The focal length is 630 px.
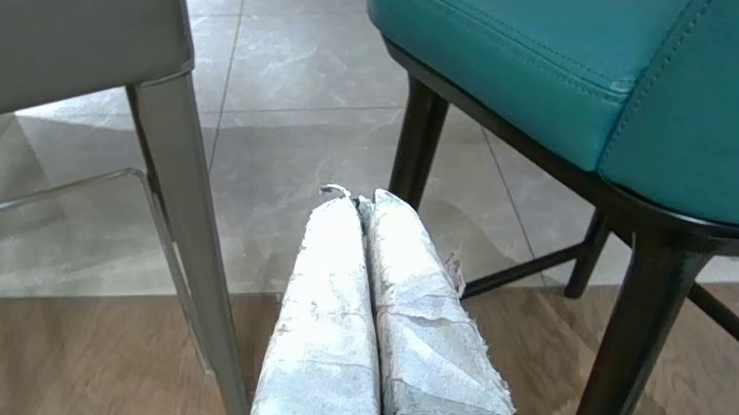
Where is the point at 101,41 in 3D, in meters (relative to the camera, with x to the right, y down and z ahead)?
(-0.206, -0.127, 0.472)

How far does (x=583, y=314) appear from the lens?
1045 millimetres

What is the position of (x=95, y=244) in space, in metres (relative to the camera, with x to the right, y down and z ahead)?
(-0.508, 0.068, 1.115)

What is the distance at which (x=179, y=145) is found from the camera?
1.839 ft

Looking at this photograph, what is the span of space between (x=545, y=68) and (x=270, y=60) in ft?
4.645

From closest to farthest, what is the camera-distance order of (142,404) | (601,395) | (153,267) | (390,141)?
(601,395)
(142,404)
(153,267)
(390,141)

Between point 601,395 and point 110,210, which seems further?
point 110,210

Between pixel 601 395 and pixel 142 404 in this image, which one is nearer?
pixel 601 395

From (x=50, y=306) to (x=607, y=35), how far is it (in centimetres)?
94.0

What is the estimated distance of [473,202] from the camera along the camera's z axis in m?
1.264

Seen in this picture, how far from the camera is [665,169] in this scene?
352mm

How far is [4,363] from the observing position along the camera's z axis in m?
0.895

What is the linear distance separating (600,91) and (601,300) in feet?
2.558

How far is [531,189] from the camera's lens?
130.5 cm

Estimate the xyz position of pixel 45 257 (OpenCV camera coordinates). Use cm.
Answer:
(-58.5, 8.9, 107.8)

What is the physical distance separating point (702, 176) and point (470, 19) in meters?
0.181

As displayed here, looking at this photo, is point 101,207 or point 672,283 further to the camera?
point 101,207

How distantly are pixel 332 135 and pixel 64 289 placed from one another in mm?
675

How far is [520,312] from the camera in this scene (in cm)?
104.6

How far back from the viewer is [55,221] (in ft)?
3.793

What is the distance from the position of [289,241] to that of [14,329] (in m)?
0.489

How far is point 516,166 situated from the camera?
1365 mm

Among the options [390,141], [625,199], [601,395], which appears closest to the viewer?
[625,199]
